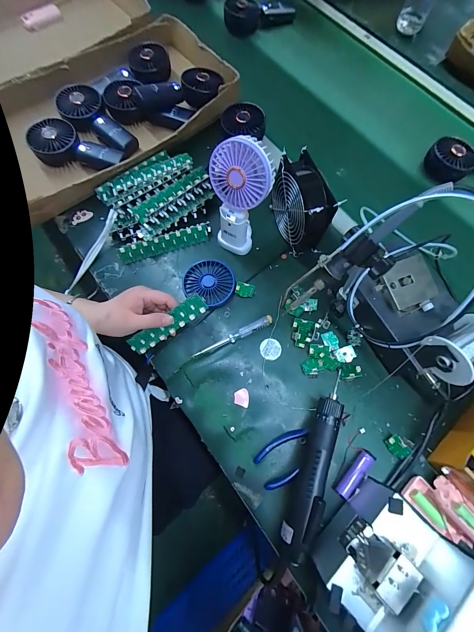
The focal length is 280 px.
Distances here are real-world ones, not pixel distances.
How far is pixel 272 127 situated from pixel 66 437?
0.85 metres

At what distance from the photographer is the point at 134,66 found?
57.9cm

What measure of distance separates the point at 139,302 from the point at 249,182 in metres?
0.23

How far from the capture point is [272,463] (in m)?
0.40

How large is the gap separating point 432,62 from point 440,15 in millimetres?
158

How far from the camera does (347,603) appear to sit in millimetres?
286

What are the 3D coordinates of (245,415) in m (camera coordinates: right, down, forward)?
(0.012, 0.148, 0.421)

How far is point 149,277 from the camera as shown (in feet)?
1.61

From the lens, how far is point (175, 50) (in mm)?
635

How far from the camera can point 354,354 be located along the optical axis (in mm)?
449

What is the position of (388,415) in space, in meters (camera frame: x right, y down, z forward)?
(0.227, 0.150, 0.424)

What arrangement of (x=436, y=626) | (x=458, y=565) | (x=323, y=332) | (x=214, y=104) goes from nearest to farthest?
(x=436, y=626) < (x=458, y=565) < (x=323, y=332) < (x=214, y=104)

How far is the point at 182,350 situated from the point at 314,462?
0.803ft

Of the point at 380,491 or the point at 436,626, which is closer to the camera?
the point at 436,626

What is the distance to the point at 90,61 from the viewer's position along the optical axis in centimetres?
57.8

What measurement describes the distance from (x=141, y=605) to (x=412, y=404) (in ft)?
1.35

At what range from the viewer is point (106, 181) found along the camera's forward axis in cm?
50.5

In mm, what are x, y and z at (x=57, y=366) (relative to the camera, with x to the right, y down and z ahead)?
(-169, 48, 266)

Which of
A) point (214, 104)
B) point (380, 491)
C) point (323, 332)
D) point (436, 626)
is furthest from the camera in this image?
point (214, 104)

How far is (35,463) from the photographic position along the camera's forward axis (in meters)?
0.20

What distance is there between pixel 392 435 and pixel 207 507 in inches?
34.26

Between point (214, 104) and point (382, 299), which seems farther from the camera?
point (214, 104)

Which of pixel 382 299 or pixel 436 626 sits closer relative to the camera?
pixel 436 626
